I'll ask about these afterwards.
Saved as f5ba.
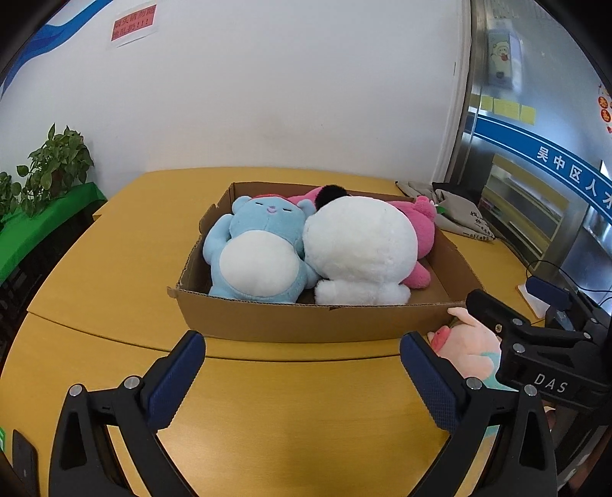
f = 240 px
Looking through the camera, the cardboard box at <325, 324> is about 274 mm away.
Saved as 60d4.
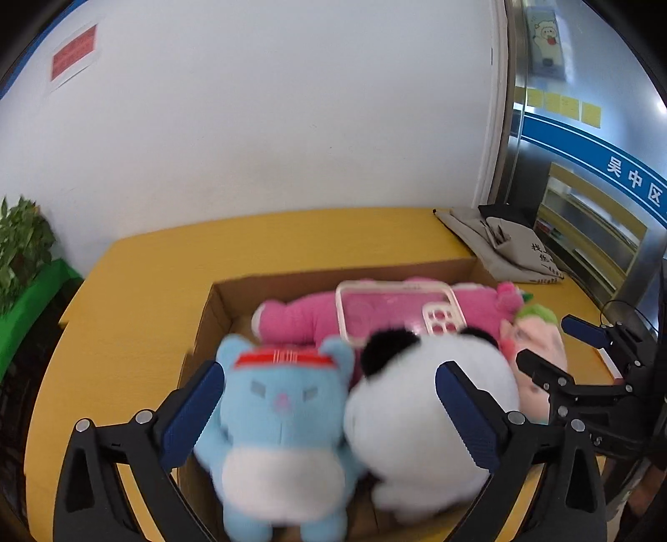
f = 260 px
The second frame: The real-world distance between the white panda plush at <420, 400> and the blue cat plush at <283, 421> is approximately 100 mm.
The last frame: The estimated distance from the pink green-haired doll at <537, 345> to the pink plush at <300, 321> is 280 mm.
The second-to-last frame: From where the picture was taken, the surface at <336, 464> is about 184 mm away.
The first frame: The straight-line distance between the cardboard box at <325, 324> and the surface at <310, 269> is 85 mm.
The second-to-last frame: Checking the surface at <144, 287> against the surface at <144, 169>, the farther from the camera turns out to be the surface at <144, 169>.
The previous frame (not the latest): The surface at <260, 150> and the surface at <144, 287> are 710 mm apart.
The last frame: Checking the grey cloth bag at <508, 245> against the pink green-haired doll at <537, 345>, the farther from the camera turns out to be the grey cloth bag.
